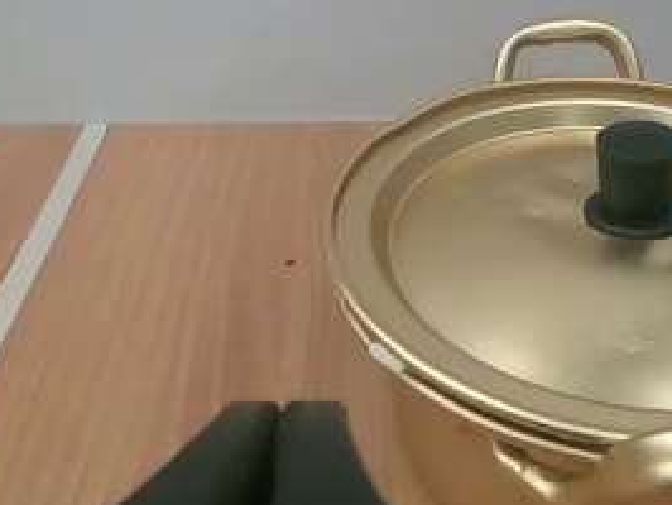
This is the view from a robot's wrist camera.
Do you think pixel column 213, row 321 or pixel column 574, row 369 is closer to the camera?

pixel column 574, row 369

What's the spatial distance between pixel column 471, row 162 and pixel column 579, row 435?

roughly 0.120 m

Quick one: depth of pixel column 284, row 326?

roughly 0.356 m

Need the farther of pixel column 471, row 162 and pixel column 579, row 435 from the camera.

pixel column 471, row 162

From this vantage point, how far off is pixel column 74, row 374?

roughly 0.340 m

